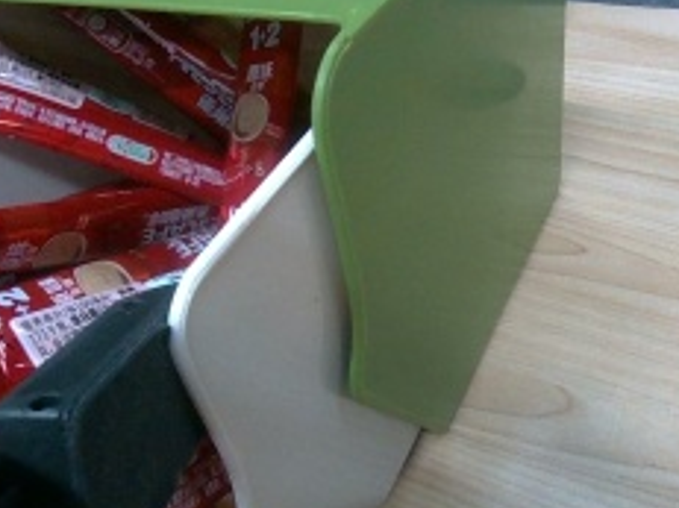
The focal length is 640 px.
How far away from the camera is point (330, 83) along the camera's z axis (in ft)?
0.346

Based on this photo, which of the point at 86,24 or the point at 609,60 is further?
the point at 609,60

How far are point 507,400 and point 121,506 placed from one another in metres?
0.141

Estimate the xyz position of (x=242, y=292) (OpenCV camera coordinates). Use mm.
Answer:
(-14, 6, 92)

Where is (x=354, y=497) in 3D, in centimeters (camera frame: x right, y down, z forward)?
(0.4, 6.2, 15.9)

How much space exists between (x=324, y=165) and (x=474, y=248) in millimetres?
94

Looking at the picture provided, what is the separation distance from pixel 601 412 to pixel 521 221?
0.221 feet

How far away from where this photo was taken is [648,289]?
20.9 centimetres

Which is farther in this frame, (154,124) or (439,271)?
(154,124)

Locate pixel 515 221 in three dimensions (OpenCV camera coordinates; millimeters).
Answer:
(58, -11, 208)

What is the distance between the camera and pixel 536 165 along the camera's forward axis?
8.45 inches

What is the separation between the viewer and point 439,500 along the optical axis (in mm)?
173

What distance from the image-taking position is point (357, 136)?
9.9 centimetres

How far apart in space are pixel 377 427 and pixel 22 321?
0.085m

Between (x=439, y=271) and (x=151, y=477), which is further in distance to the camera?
(x=439, y=271)

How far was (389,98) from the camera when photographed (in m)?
0.122

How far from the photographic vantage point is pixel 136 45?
0.175 meters

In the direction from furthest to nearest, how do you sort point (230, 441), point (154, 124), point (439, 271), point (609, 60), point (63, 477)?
point (609, 60) → point (154, 124) → point (439, 271) → point (230, 441) → point (63, 477)

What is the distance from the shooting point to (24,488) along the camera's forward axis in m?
0.067

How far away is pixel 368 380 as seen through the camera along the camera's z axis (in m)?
0.140

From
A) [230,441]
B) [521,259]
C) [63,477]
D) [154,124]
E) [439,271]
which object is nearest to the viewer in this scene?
[63,477]

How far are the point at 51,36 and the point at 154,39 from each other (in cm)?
2.8

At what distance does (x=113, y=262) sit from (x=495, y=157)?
105 millimetres
